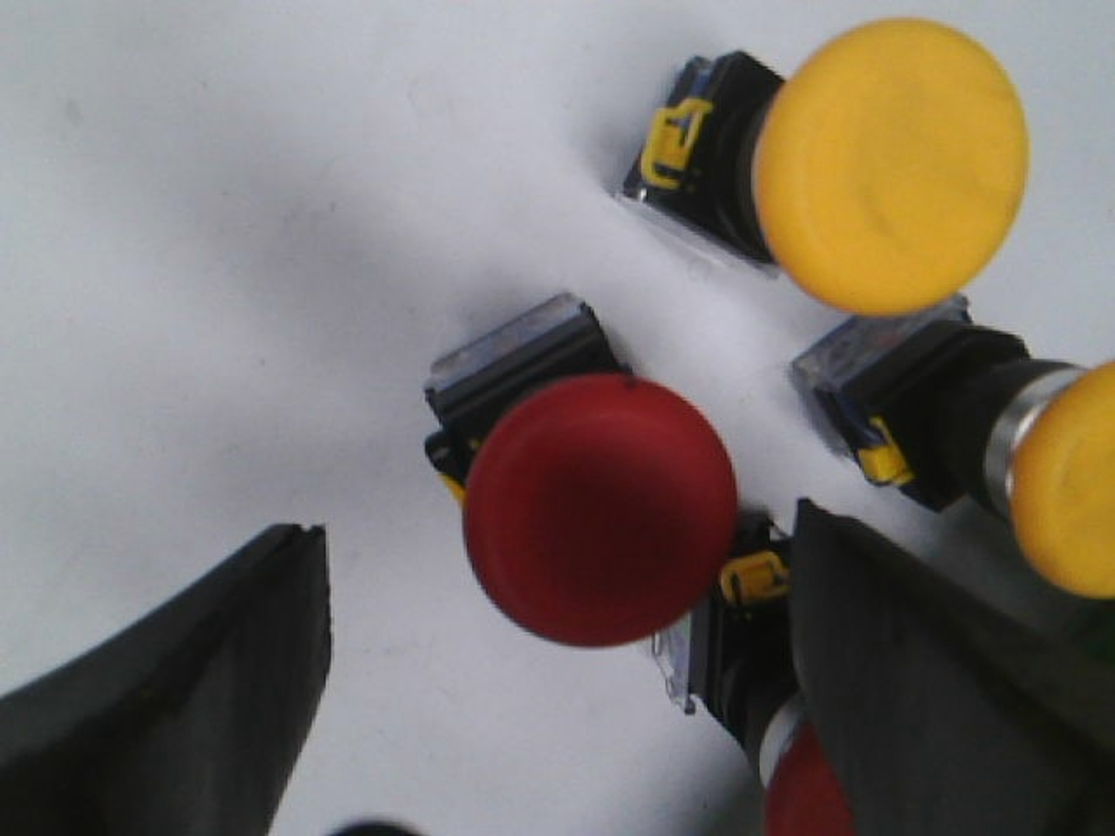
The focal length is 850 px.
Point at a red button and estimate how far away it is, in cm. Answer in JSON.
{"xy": [601, 504], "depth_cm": 11.5}
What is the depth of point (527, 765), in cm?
21.0
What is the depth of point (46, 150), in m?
0.16
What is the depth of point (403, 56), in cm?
16.9
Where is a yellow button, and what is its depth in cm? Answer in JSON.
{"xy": [892, 152], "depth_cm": 11.3}
